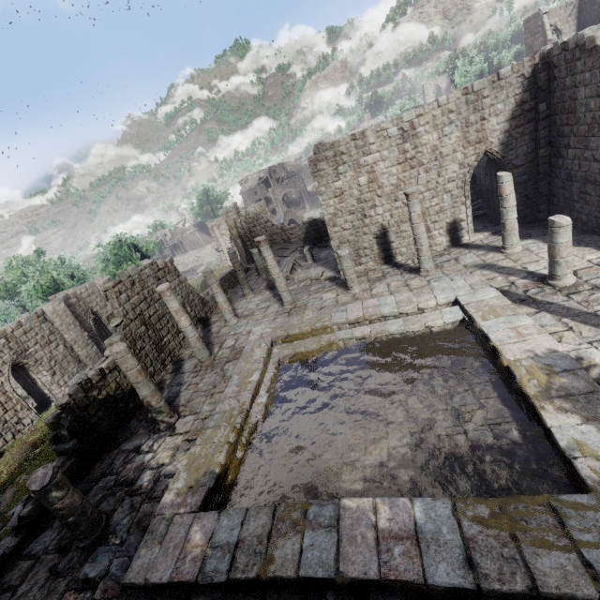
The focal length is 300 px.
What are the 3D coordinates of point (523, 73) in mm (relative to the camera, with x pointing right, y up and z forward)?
(9363, 9481, 12562)

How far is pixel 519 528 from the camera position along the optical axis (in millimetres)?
4547

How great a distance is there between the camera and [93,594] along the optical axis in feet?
20.9

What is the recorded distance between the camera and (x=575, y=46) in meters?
10.4

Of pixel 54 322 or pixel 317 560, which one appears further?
pixel 54 322

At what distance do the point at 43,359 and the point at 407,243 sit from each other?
81.3 ft

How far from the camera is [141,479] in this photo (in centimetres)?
876

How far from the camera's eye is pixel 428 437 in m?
7.01

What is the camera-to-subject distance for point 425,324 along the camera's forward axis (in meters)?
11.0

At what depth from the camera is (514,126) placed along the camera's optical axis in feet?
43.8

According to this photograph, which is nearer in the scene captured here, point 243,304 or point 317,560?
point 317,560

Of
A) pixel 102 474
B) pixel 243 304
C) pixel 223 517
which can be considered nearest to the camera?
pixel 223 517

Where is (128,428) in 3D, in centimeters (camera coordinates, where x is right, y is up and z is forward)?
(-644, -485, 1130)

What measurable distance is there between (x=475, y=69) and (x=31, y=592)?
87483 millimetres

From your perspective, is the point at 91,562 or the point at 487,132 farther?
the point at 487,132

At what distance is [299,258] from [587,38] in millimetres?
17818

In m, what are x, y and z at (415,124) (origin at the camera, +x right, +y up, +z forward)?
(5.36, 8.14, 13.89)

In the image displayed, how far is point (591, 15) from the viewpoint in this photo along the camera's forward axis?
90.3ft

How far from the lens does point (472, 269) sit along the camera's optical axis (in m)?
12.8

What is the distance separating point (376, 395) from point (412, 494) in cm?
296

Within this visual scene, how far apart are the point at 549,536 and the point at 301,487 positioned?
4.60m

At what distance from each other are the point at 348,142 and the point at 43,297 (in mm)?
33935

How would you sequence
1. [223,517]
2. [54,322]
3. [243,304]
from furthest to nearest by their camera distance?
[54,322], [243,304], [223,517]
